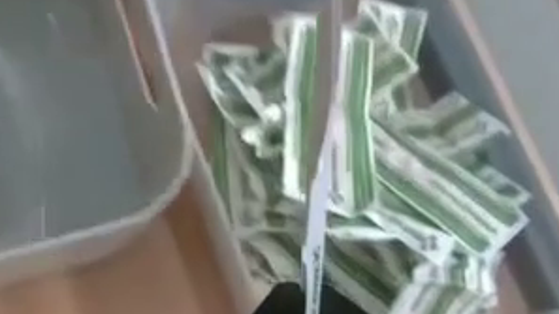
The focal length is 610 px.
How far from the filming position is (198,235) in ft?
0.806

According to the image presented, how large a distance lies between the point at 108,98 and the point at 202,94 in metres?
0.039

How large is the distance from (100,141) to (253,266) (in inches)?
3.11

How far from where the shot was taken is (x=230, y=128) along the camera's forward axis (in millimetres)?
231

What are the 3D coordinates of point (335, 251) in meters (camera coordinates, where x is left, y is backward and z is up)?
(-0.020, -0.221, -0.034)

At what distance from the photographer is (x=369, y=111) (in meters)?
0.237

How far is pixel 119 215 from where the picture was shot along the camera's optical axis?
234 mm

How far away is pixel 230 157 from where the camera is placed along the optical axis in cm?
23.3

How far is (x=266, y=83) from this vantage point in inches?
9.50

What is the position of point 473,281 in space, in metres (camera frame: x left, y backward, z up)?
(-0.067, -0.211, -0.043)

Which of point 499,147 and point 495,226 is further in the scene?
point 499,147

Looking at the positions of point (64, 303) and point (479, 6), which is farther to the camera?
point (479, 6)

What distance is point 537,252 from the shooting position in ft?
0.852

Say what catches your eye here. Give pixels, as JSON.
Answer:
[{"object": "clear tray", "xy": [543, 145]}]

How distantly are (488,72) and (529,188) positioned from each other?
51mm

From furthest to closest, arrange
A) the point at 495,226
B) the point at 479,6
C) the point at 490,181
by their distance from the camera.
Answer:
the point at 479,6, the point at 490,181, the point at 495,226

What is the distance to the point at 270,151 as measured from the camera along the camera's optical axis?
21.2 cm
